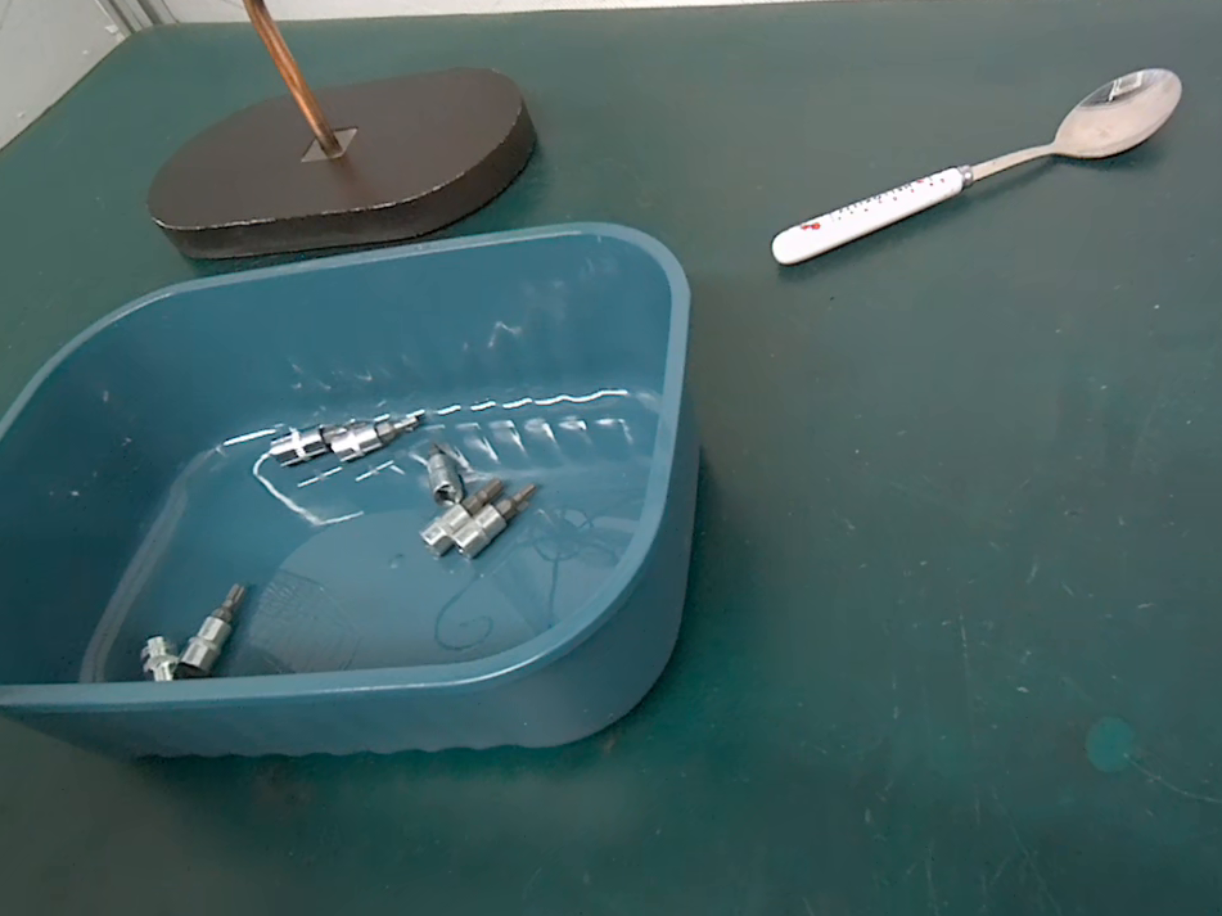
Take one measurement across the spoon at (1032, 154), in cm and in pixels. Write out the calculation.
Real size ≈ 18.7 cm
Endpoints: (795, 263), (1181, 87)
Size in pixels = √((1181 − 795)² + (263 − 87)²) = 424 px
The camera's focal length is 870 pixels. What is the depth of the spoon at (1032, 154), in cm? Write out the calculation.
Depth = focal length × real size ÷ size in pixels = 870 × 18.7 ÷ 424 = 38.4 cm
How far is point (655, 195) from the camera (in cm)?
43.3
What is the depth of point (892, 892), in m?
0.229
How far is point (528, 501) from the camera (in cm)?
32.8
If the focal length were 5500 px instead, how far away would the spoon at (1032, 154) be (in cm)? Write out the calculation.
Depth = focal length × real size ÷ size in pixels = 5500 × 18.7 ÷ 424 = 242.6 cm
